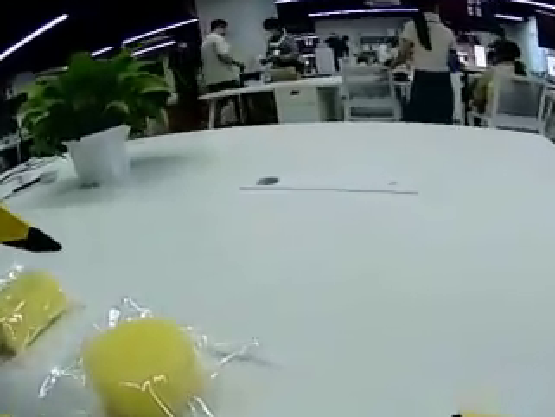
What is the Euclidean distance between the spot at pixel <433, 49> and the potted green plant at <90, 116> (inches)?
Answer: About 98.0 inches
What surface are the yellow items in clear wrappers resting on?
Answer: They are resting on a smooth white tabletop.
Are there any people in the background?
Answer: Yes, there are several.
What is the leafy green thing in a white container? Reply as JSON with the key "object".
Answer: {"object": "potted plant"}
Depth estimate for the spot at pixel <503, 346>, please. Answer in inches.
Answer: About 8.9 inches
